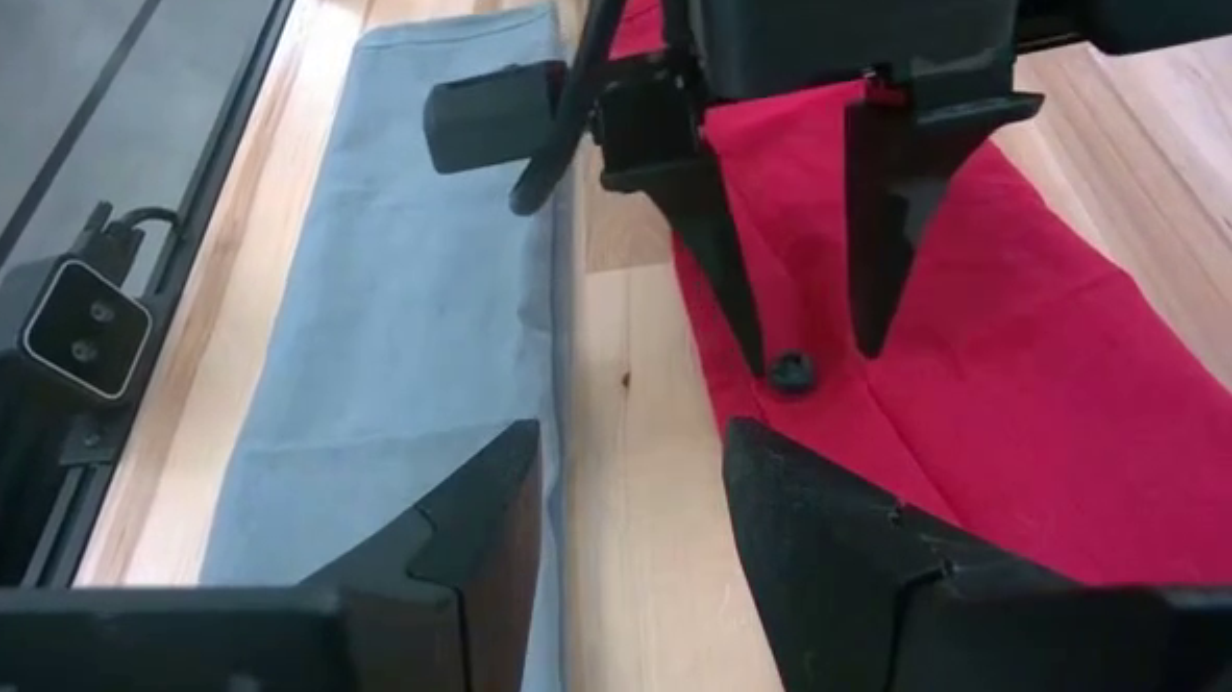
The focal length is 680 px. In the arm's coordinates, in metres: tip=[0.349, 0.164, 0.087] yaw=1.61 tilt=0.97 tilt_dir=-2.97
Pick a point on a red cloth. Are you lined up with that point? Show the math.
Red cloth: pixel (1037, 415)
Where the gripper would land if lowered vertically: (674, 590)
Offset right in the picture ≈ 0.106 m
Offset up in the picture ≈ 0.041 m
Picture right, in the arm's axes = (cos(yaw), sin(yaw)) = (cos(1.61), sin(1.61)) = (-0.039, 0.999)
Picture up, in the arm's axes = (-sin(yaw), cos(yaw)) = (-0.999, -0.039)
Move = offset right × picture right + offset up × picture up = 0.106 × (-0.039, 0.999) + 0.041 × (-0.999, -0.039) = (-0.045, 0.104) m
New position = tip + move = (0.349, 0.164) + (-0.045, 0.104) = (0.304, 0.268) m
Distance to move = √((-0.045)² + 0.104²) = 0.113 m
Lined up (within 0.02 m)? 0.113 ≥ 0.02, so no
